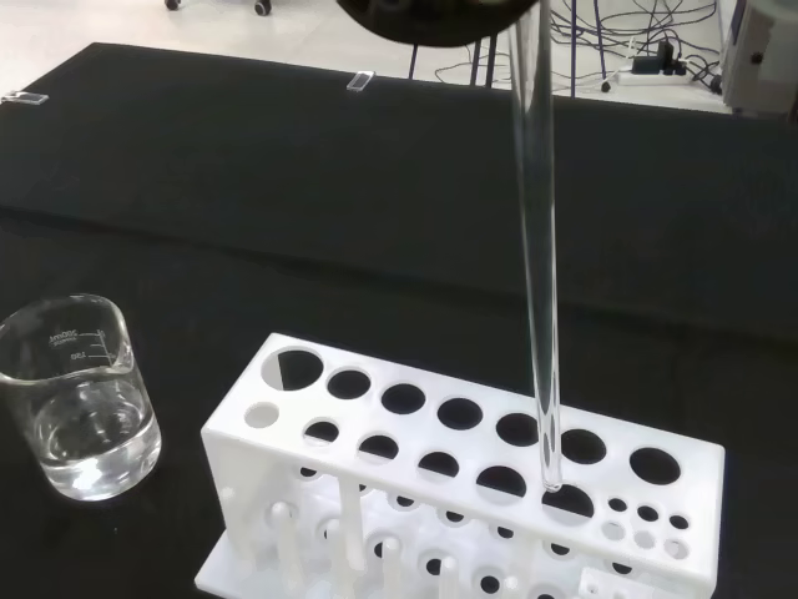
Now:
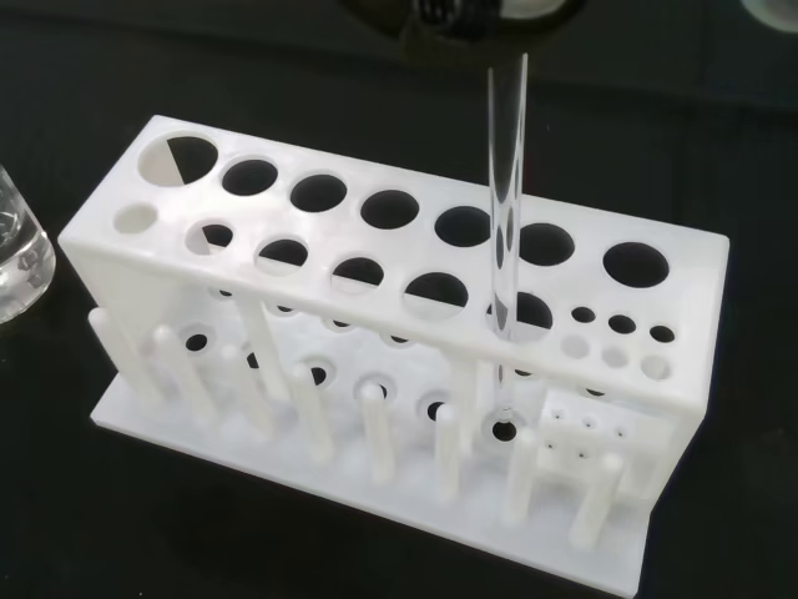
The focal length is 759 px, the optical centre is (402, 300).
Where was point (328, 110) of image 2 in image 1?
[385, 320]
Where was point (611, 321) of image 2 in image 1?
[639, 510]
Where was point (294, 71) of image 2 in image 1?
[356, 287]
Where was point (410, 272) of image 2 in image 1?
[479, 465]
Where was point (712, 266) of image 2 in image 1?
[713, 469]
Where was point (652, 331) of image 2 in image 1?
[671, 519]
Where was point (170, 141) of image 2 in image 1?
[281, 354]
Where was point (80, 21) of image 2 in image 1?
[177, 239]
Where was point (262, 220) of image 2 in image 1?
[361, 419]
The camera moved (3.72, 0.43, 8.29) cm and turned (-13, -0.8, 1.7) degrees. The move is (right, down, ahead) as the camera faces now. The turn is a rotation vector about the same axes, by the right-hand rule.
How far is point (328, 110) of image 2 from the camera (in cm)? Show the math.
Match in image 1: (385, 320)
Lens distortion: small
Corrected for the turn = (385, 320) rotated by (13, 0.8, -1.7) degrees = (393, 146)
Parallax in x = 393 − 328 = 65 px
Pixels from centre = 393 − 402 = -9 px
Depth = (focal length × move right − pixels from centre × move ahead) / parallax = (759 × 3.72 − (-9) × 8.29) / 65 = (2823.48 − (-74.61)) / 65 = 2898.09 / 65 = 44.6 cm
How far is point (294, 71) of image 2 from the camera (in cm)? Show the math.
Match in image 1: (356, 287)
Lens distortion: small
Corrected for the turn = (356, 287) rotated by (13, 0.8, -1.7) degrees = (362, 112)
Parallax in x = 362 − 294 = 68 px
Pixels from centre = 362 − 402 = -40 px
Depth = (focal length × move right − pixels from centre × move ahead) / parallax = (759 × 3.72 − (-40) × 8.29) / 68 = (2823.48 − (-331.6)) / 68 = 3155.08 / 68 = 46.4 cm
